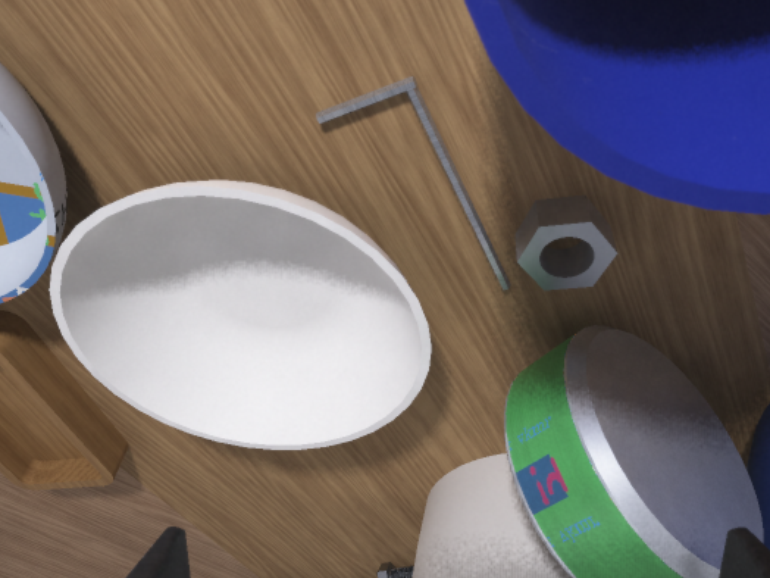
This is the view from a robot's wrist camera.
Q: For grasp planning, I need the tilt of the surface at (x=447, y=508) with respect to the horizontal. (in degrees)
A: 82
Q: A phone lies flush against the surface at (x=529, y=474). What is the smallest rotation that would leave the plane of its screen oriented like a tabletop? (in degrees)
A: 66
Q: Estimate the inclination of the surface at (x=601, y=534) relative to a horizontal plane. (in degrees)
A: 37
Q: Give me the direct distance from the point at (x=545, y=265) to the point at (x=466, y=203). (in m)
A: 0.032
